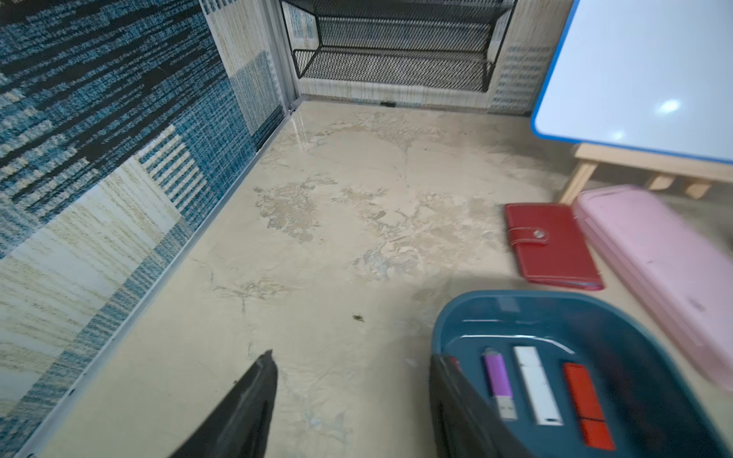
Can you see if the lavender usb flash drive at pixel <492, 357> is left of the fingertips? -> No
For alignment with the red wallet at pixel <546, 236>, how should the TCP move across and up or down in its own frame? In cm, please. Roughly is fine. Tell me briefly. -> The gripper should go 22 cm right and 6 cm down.
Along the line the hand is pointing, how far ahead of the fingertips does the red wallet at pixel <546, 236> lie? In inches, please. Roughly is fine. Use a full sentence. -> The axial distance from the jaws to the red wallet at pixel <546, 236> is 8 in.
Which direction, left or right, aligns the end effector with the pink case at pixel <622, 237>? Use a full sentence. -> To center on the pink case at pixel <622, 237>, the arm must translate right.
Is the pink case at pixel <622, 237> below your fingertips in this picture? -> No.
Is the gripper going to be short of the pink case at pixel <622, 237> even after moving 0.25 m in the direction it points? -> No
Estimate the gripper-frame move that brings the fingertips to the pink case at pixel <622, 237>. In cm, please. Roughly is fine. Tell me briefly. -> Go 29 cm right, 5 cm down and 18 cm forward.
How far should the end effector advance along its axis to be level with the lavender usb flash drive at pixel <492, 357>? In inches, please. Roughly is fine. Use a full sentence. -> Looking down the gripper's axis, the fingertips are behind the lavender usb flash drive at pixel <492, 357> by 4 in.
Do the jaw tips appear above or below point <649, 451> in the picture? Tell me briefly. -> In the picture, the jaw tips are above point <649, 451>.
